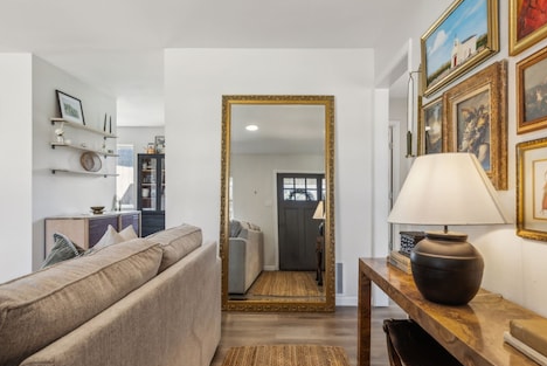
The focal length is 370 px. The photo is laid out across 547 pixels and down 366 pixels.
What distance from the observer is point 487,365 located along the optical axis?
2.89ft

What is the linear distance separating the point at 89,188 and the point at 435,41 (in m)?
4.39

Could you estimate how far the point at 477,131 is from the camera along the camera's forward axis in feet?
5.46

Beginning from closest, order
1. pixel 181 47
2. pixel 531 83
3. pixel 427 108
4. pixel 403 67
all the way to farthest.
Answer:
pixel 531 83 → pixel 427 108 → pixel 403 67 → pixel 181 47

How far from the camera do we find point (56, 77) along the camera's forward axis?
163 inches

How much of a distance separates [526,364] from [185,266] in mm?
1365

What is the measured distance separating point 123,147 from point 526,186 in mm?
7370

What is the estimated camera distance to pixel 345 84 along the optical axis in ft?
11.6

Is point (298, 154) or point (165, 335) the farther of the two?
point (298, 154)

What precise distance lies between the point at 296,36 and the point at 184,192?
5.83 feet

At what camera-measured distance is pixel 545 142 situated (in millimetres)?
1238

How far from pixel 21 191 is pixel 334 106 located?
321 centimetres

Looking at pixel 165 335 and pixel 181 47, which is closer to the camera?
pixel 165 335

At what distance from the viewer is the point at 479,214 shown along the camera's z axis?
1304mm

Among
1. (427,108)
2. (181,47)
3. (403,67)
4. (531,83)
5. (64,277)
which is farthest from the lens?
(181,47)

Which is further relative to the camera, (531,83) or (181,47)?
(181,47)

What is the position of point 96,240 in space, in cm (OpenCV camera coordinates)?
(-198, 64, 416)

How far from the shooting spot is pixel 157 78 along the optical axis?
456 cm

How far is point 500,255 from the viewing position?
4.97ft

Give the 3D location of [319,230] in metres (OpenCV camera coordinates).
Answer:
(0.44, 0.46, 3.52)

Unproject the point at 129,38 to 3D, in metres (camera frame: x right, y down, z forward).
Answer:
(-1.30, -1.30, 3.34)

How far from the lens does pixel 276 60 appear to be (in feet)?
11.7

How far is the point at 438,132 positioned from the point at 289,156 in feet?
5.58
